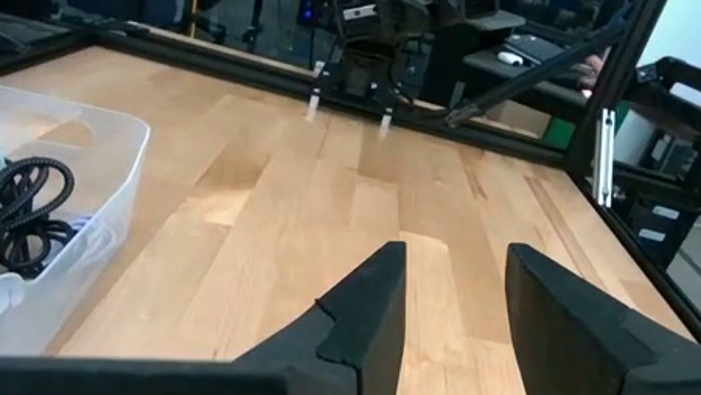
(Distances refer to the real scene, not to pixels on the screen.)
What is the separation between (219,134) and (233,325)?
1.029 feet

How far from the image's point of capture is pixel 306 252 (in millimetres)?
425

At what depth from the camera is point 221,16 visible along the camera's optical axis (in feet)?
11.492

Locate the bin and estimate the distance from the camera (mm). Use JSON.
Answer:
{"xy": [125, 139], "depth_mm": 387}

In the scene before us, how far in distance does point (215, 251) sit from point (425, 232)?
0.671 ft

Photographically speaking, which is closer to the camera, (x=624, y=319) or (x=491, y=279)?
(x=624, y=319)

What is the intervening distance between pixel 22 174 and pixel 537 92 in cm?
89.2

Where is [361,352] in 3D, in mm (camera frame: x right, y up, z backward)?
(1, -19, -62)

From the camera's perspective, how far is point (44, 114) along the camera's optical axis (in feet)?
1.259

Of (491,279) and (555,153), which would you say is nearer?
(491,279)

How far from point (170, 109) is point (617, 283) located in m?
0.548

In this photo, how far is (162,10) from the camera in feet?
9.853

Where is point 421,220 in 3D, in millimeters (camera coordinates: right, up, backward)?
(76, -23, -525)

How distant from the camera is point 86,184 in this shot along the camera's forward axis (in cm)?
41.5

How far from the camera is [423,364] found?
33.9 centimetres

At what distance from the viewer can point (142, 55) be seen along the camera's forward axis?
0.784m

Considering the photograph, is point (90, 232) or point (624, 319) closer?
point (624, 319)

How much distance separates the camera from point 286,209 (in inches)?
19.01
